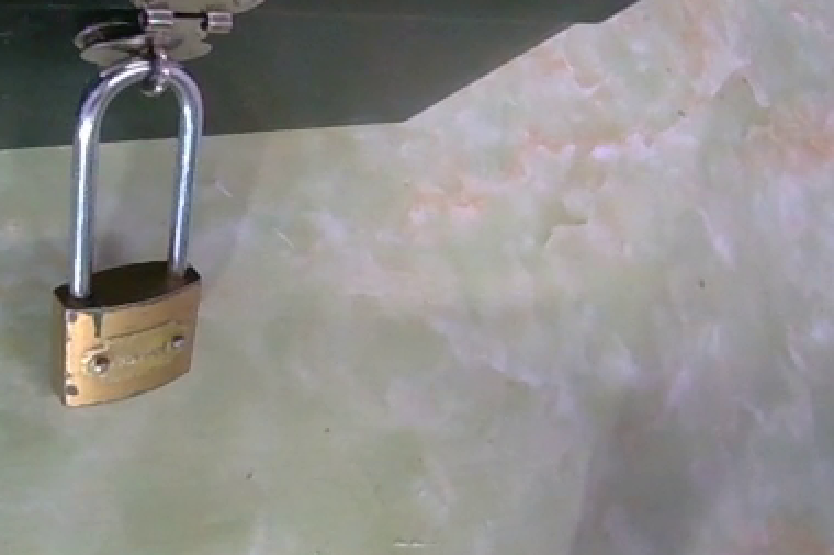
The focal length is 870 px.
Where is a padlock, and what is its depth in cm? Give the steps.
Location: (126, 319)
Edge pixels: (71, 227), (187, 231)
Apparent span = sqrt((187 - 71)^2 + (231 - 227)^2) = 116 px
True span ≈ 2.3 cm
Depth = focal length * true span / apparent span = 870 * 2.3 / 116 = 17.2 cm
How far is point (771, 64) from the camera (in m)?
0.408
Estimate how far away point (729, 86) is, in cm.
38.0
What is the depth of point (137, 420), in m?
0.192
